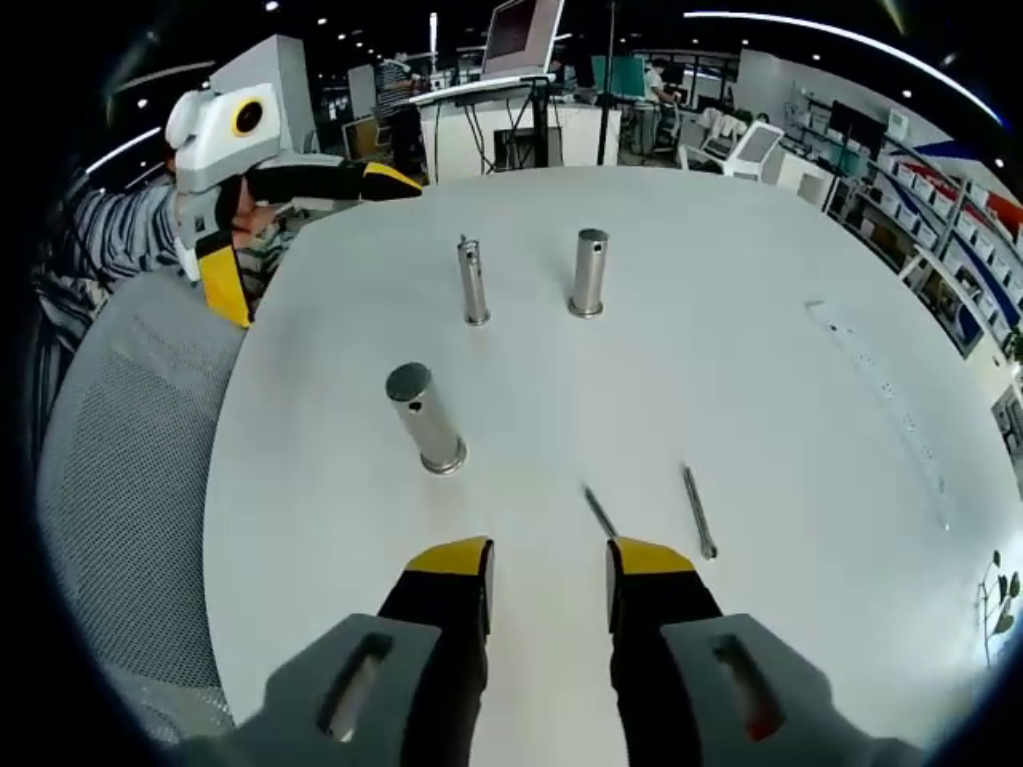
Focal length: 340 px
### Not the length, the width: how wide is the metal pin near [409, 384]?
1.8 cm.

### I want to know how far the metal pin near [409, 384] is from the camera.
12.4 cm.

